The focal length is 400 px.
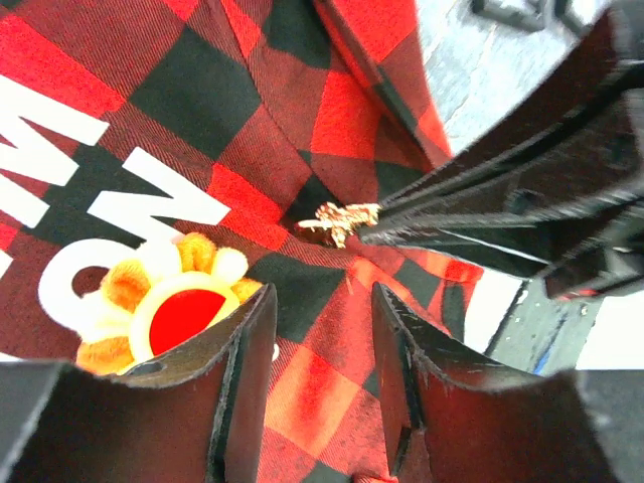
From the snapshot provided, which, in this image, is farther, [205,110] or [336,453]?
[336,453]

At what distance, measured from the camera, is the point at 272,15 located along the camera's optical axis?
158mm

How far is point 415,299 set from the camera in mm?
219

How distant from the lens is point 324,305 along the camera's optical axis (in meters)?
0.18

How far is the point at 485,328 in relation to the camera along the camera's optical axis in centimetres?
27.4

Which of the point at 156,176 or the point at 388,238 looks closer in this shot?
the point at 156,176

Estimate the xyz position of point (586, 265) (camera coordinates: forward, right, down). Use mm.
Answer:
(134, 89, 8)

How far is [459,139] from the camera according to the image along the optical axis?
24.2 cm

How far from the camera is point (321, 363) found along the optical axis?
6.99 inches

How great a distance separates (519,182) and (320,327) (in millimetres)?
102

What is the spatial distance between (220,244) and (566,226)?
12.7cm

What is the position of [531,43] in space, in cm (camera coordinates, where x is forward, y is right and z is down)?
(27.8, 14.6, -14.3)

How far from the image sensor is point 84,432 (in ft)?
0.11

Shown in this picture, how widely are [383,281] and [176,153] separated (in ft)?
0.36

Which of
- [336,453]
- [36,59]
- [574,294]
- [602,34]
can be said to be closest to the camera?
[602,34]

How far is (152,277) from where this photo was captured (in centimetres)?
13.3

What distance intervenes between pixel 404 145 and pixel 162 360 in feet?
0.54
